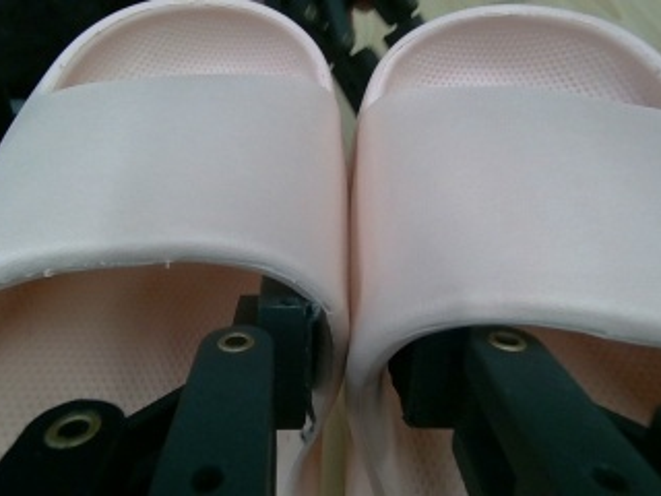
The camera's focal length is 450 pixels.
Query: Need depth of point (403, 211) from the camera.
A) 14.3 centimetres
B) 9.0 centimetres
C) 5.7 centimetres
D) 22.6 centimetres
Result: B
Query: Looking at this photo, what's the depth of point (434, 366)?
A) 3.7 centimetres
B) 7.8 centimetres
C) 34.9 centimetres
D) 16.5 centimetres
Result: B
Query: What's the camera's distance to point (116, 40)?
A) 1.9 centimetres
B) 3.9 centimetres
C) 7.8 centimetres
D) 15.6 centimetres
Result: D
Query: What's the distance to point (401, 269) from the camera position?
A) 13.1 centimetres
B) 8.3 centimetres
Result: B
